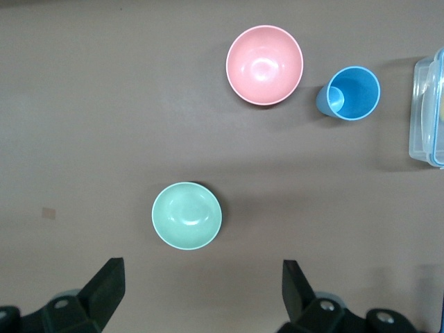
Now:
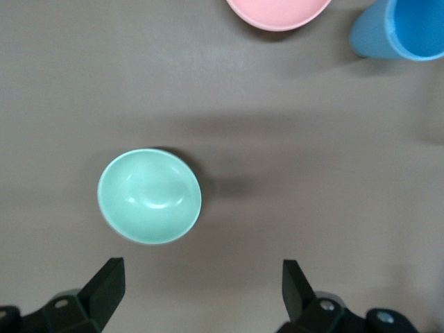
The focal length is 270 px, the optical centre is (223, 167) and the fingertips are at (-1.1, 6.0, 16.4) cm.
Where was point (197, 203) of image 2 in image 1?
[219, 220]
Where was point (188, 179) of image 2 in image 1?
[212, 203]
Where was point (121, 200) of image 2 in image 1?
[165, 218]
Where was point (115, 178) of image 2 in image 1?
[162, 203]
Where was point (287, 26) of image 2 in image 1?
[272, 102]
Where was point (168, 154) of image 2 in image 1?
[199, 185]
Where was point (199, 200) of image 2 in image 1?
[220, 218]
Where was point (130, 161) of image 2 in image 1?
[173, 191]
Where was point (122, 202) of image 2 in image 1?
[166, 220]
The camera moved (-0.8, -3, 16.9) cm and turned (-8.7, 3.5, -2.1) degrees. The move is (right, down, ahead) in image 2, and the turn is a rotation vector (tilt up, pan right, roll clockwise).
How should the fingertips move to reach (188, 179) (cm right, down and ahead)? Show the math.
Match in image 1: (212, 203)
Lens distortion: small
Corrected for the turn = (212, 203) rotated by (8.7, -3.5, 2.1) degrees = (195, 161)
Parallax in y = 161 - 179 = -18 px
Pixels from centre = 161 - 167 = -6 px
Depth = (focal length × move down - pixels from centre × move ahead) / parallax = (270 × (-3) - (-6) × 16.9) / (-18) = (-810 - (-101.4)) / (-18) = -708.6 / (-18) = 39.4 cm
Right of the camera = (x - centre x) × depth / focal length = (188 - 223) × 39.4 / 270 = -5.1 cm
Down from the camera = (y - centre y) × depth / focal length = (179 - 167) × 39.4 / 270 = 1.8 cm
From the fingertips = (right, down, depth) - fingertips = (-5.1, 1.8, 39.4) - (-1.1, 6.0, 16.4) = (-4.0, -4.2, 23.0) cm
Is that point where the fingertips would close? no
